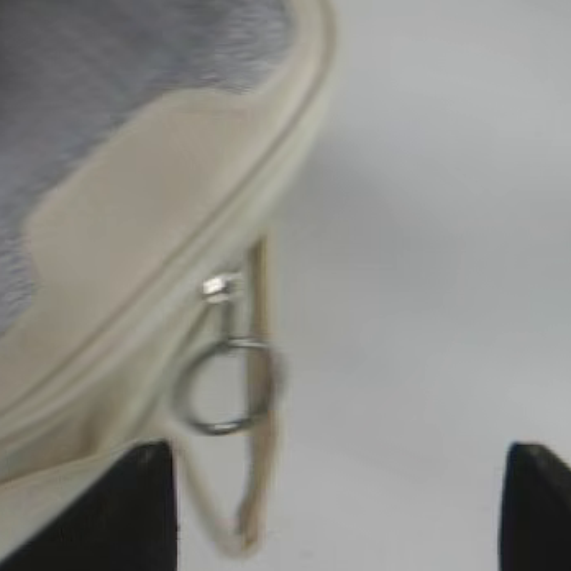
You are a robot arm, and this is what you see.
the bag at x=59, y=109 forward distance from tips along the gripper's pointing direction (inches): 3
the bag at x=59, y=109 sideways distance from gripper (inches): 2 left
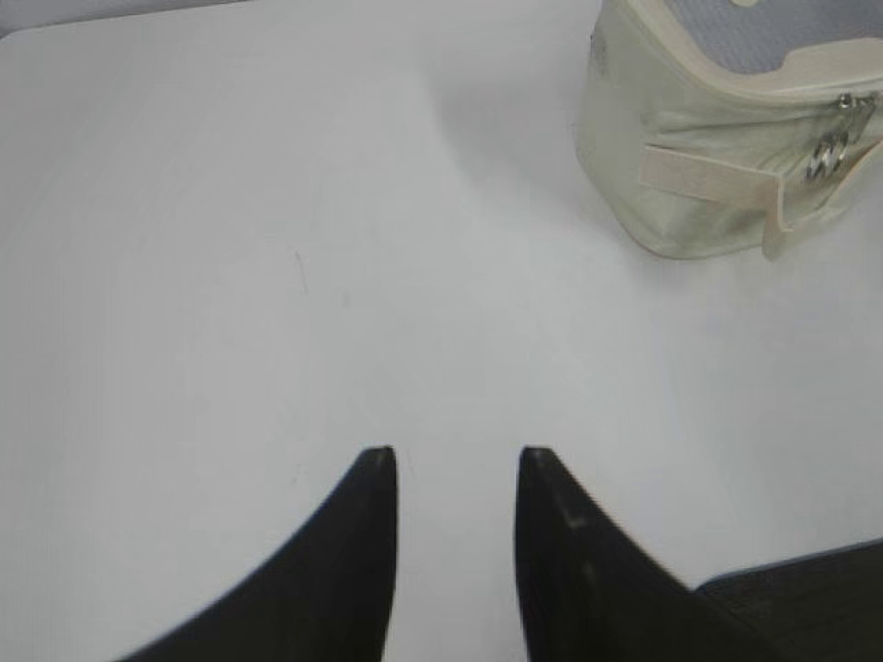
the bag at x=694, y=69 forward distance from tips along the gripper's pointing direction (inches): 10
the bag sideways distance from gripper (inches): 5 right
